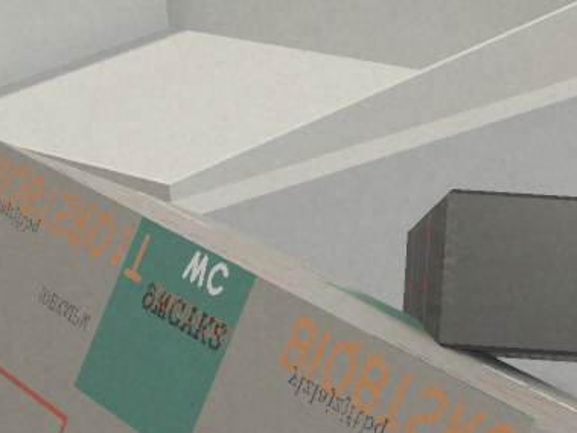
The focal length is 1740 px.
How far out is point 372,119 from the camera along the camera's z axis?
534 millimetres

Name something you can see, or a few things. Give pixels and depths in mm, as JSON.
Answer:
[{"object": "bin", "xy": [121, 66], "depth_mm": 803}]

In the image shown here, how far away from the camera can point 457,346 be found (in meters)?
0.298

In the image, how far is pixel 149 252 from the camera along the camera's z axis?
313 mm

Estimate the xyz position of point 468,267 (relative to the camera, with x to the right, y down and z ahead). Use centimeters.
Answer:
(3.1, 0.9, 29.9)

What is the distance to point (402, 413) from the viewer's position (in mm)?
255

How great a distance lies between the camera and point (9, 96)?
77.1 centimetres

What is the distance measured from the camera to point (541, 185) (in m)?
0.486

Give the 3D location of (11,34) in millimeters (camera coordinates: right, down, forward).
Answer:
(-125, -82, 785)

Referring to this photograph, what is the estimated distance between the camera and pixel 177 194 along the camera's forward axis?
0.475 m

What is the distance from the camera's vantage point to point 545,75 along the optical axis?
23.76 inches
